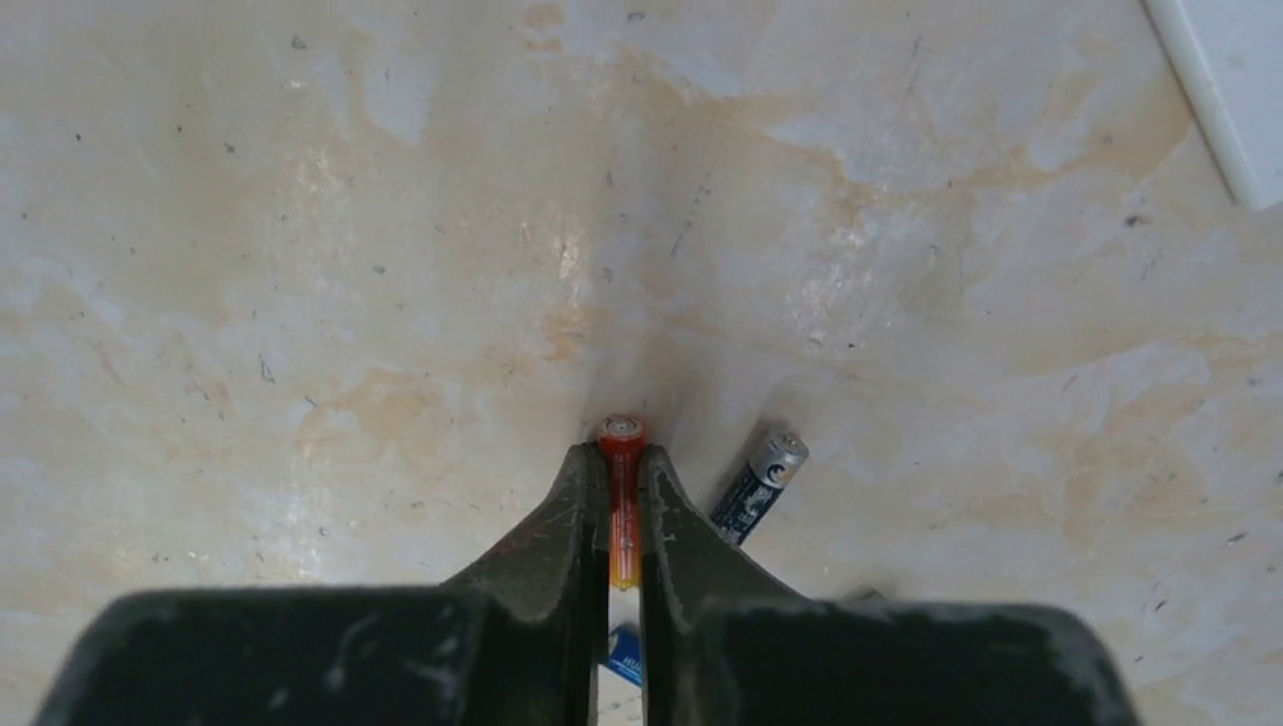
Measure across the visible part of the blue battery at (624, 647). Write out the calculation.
Physical size ≈ 1.3 cm
Edges: (624, 625), (624, 678)
Apparent size = 678 - 625 = 53 px
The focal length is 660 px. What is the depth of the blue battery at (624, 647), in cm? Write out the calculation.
Distance from the camera = focal length × physical size / apparent size = 660 × 1.3 / 53 = 16.2 cm
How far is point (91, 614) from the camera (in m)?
0.191
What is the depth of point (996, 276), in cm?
12.8
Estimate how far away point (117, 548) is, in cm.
17.8
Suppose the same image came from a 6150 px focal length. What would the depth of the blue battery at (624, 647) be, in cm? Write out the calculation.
Distance from the camera = focal length × physical size / apparent size = 6150 × 1.3 / 53 = 150.8 cm
